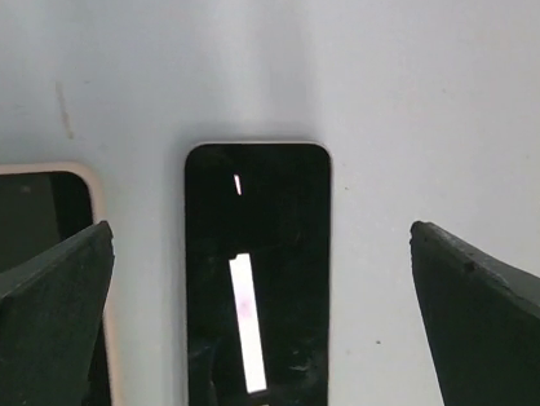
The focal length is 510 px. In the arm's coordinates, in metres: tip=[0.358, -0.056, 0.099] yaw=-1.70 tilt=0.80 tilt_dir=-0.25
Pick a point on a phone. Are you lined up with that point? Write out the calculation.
Phone: pixel (257, 197)
Spot straight below the gripper: (240, 203)
Gap right in the image ≈ 0.008 m
Gap up in the image ≈ 0.002 m
Image right, in the arm's axes = (cos(yaw), sin(yaw)) = (cos(-1.70), sin(-1.70)) = (-0.129, -0.992)
Image up, in the arm's axes = (-sin(yaw), cos(yaw)) = (0.992, -0.129)
Move = gap right × image right + gap up × image up = 0.008 × (-0.129, -0.992) + 0.002 × (0.992, -0.129) = (0.001, -0.008) m
Goal = tip + move = (0.358, -0.056) + (0.001, -0.008) = (0.359, -0.064) m
Length of the move = √(0.001² + (-0.008)²) = 0.008 m
Lined up (within 0.02 m)? 0.008 < 0.02, so yes
